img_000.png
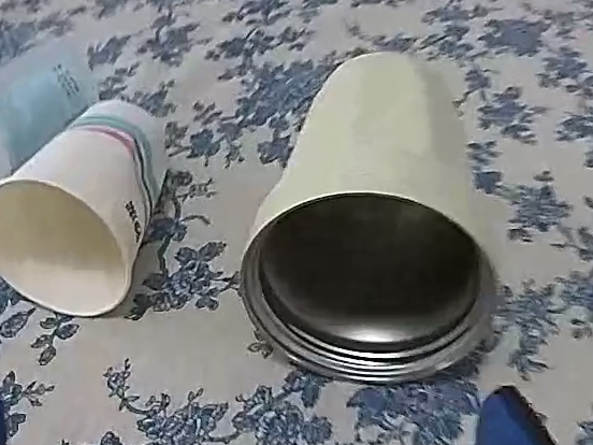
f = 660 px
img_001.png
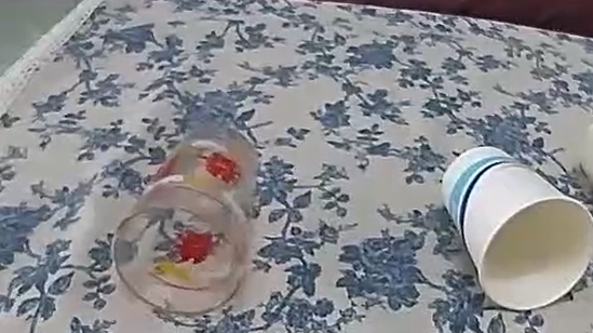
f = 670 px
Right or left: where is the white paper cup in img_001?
right
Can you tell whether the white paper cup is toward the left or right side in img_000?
left
